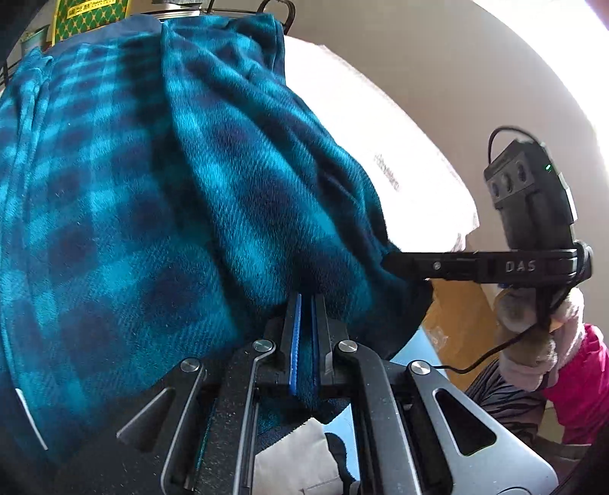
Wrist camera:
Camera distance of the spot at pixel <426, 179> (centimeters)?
31.5 centimeters

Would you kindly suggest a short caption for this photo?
A black gripper reaches toward a blue plaid cloth while a gloved hand holds another device nearby.

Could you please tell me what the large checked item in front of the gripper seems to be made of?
It seems to be made of a soft, fuzzy fabric, such as fleece or flannel.

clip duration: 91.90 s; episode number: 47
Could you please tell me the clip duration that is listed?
The listed clip duration is 91.90 s.

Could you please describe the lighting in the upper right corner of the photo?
Very bright and overexposed.

